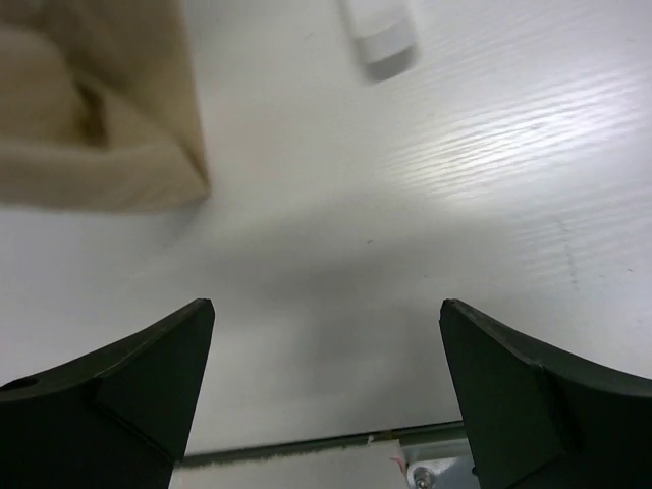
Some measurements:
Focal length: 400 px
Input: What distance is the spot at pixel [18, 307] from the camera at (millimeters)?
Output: 322
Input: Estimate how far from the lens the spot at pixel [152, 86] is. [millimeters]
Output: 250
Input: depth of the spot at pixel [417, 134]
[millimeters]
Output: 216
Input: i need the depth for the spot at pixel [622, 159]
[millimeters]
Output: 189
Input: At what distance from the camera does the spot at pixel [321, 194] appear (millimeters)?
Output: 236
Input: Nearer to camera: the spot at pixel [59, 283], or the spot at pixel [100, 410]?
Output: spot at pixel [100, 410]
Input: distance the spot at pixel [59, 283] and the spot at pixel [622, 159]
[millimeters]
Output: 375
